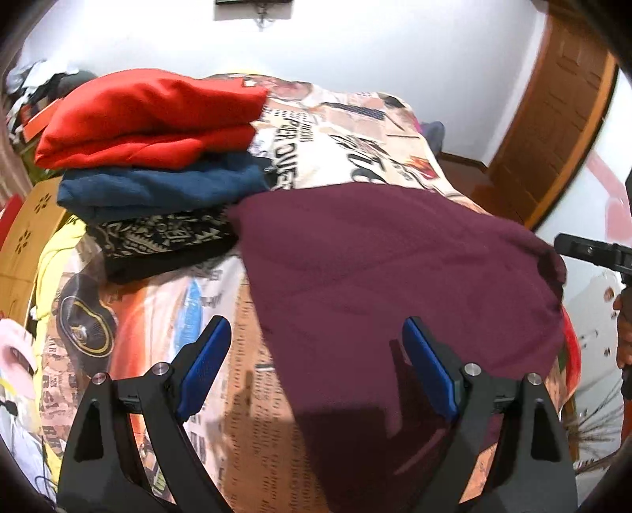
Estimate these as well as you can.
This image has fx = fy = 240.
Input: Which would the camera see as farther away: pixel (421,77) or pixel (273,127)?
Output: Pixel (421,77) is the more distant one.
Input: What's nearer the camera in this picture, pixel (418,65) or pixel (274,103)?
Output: Pixel (274,103) is closest.
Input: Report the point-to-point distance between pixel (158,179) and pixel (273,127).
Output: Approximately 36.4 cm.
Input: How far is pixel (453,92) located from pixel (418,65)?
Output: It comes to 37.9 cm.
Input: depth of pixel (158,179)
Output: Roughly 18.2 cm from the viewpoint.
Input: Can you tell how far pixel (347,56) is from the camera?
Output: Close to 104.7 cm.
